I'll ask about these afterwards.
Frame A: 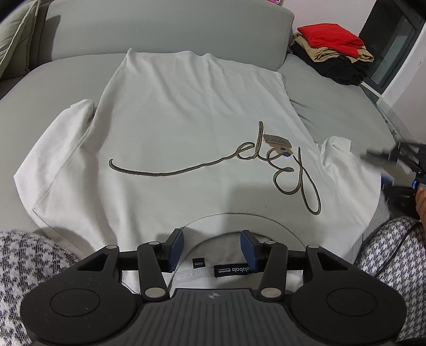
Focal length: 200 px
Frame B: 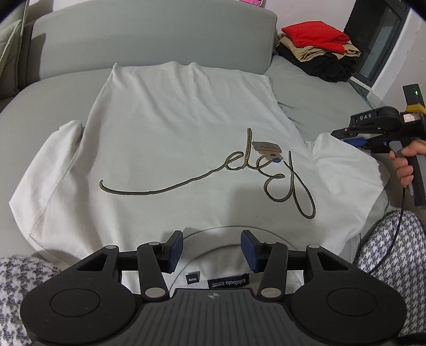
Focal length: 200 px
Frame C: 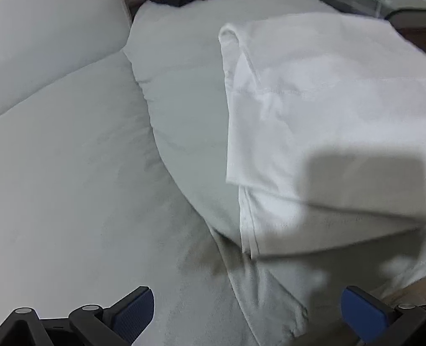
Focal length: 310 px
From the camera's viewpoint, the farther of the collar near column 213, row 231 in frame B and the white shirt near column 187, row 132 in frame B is the white shirt.
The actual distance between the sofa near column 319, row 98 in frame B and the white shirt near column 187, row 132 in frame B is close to 34.3 centimetres.
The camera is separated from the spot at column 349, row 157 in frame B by 28.2 centimetres.
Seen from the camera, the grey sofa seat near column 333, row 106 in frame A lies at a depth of 37.0 centimetres.
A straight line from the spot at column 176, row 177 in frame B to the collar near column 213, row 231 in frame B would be 8.0 centimetres long.
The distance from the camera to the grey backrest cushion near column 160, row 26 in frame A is 41.2 centimetres.
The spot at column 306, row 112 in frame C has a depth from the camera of 23.7 centimetres.
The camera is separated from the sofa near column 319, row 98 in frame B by 39.4 centimetres.
